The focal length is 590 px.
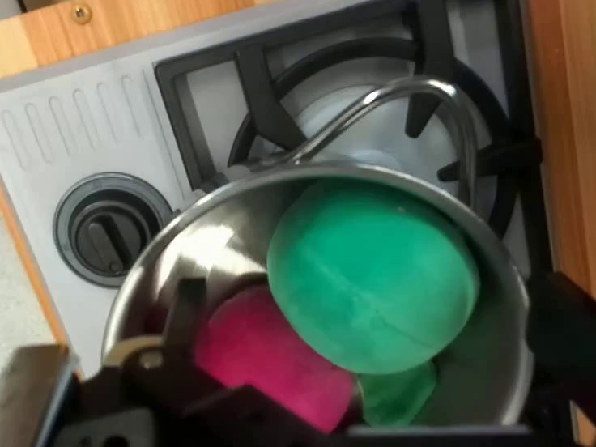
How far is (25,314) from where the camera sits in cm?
88.6

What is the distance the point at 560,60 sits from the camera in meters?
0.25

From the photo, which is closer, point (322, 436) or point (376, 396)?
point (322, 436)

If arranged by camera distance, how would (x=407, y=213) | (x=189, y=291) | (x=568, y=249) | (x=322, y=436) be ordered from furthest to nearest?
(x=568, y=249)
(x=407, y=213)
(x=189, y=291)
(x=322, y=436)

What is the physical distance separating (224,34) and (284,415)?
0.17m

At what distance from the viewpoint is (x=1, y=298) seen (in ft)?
2.88

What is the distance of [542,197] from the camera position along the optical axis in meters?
0.25

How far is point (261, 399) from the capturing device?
9.4 cm

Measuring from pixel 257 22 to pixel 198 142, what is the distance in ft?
0.17

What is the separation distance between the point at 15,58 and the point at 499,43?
194 mm

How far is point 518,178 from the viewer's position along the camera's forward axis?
0.25 meters

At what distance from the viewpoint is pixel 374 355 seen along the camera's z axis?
17.6 centimetres

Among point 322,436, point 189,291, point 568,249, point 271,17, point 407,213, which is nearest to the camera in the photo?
point 322,436

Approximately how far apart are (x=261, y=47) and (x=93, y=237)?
0.10 metres

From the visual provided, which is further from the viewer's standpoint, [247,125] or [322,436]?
[247,125]

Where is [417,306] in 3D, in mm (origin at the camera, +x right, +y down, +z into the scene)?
(34, 24, 173)

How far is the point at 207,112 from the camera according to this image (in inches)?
9.16

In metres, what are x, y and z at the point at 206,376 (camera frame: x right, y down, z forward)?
(-0.017, 0.028, 0.106)

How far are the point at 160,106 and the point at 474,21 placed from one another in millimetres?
127

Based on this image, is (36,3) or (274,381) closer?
(274,381)

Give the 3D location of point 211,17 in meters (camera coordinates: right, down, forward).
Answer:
(-0.035, -0.083, 0.241)

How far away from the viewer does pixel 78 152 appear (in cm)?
23.7
